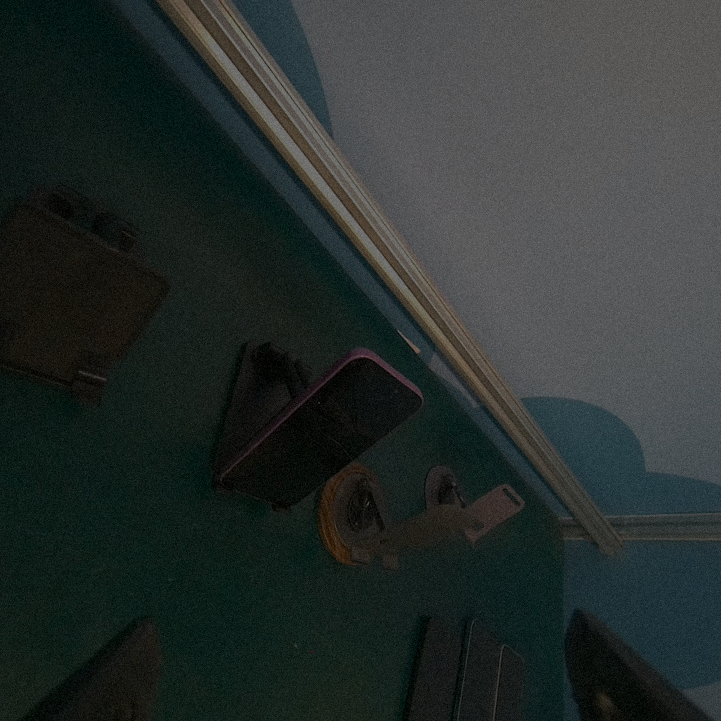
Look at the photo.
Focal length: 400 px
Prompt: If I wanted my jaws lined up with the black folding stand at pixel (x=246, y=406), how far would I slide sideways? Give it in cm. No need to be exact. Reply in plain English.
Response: 9 cm to the left, roughly.

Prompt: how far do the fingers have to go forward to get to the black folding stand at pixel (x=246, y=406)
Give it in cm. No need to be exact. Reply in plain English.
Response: Around 23 cm forward.

